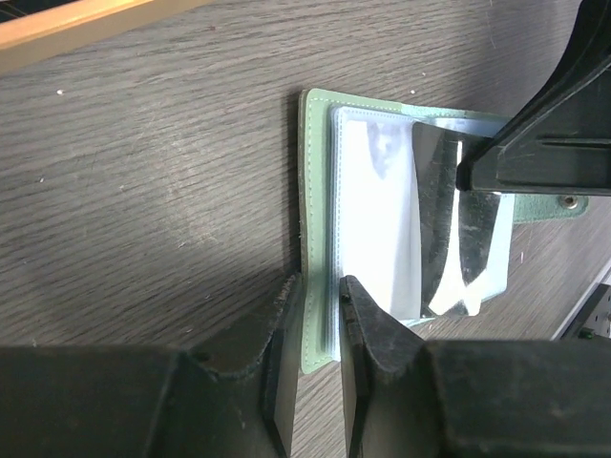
camera range to the spot at pixel (337,157) (cm): 14.8
camera range to the spot at pixel (552,130) (cm): 17.7
camera range to the spot at pixel (602,153) (cm): 17.9
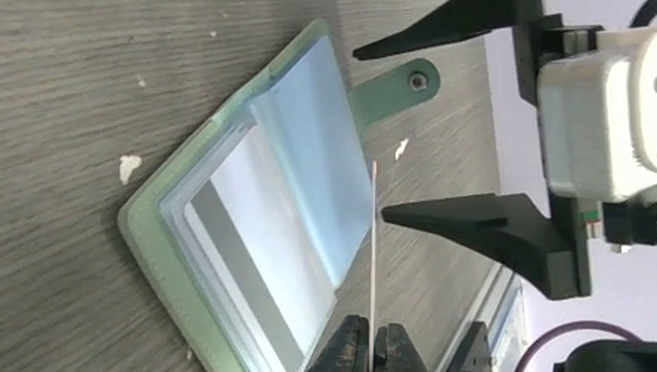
camera range to the spot at pixel (555,126) (cm): 18.6
camera range to the spot at pixel (380,231) (cm): 35.8
camera range to the spot at pixel (493,47) (cm): 64.3
